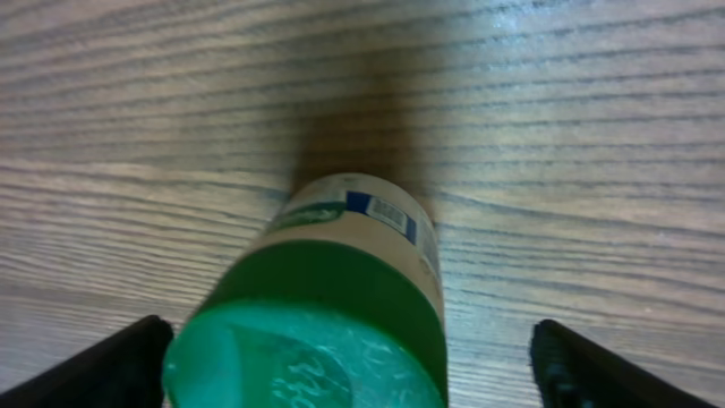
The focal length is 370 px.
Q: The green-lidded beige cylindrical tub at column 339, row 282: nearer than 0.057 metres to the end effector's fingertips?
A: yep
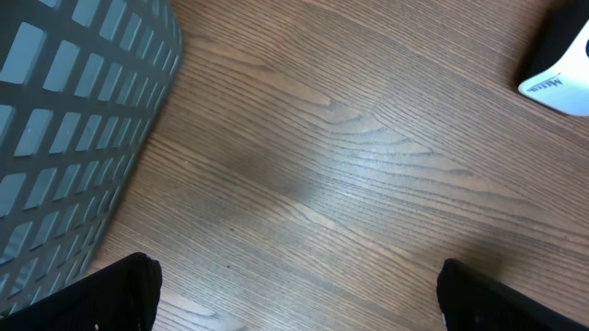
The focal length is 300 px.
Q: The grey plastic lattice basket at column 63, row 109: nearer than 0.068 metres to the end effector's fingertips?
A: nope
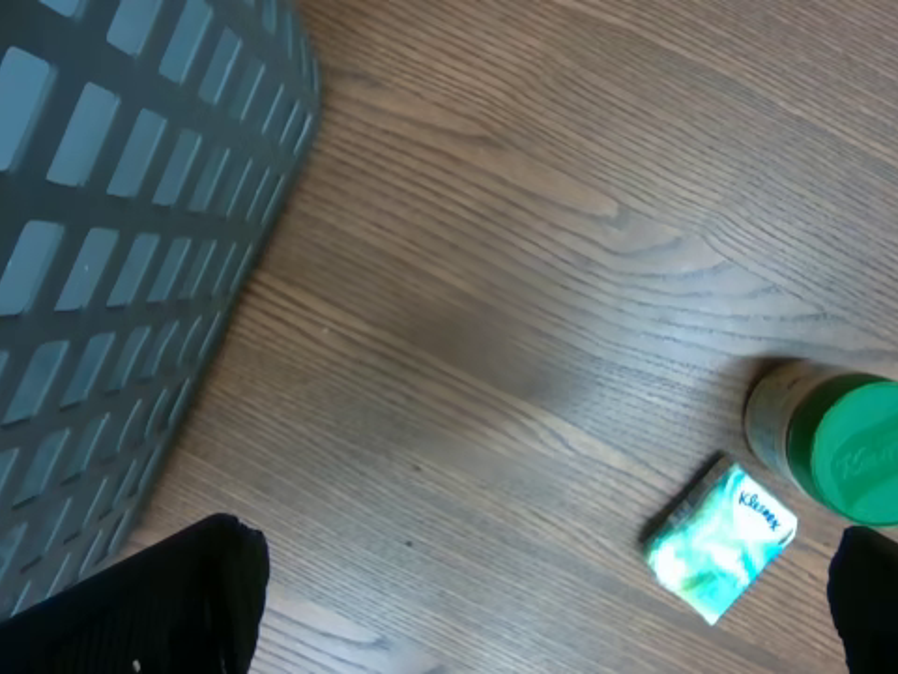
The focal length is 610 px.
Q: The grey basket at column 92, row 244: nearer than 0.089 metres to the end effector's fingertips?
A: nope
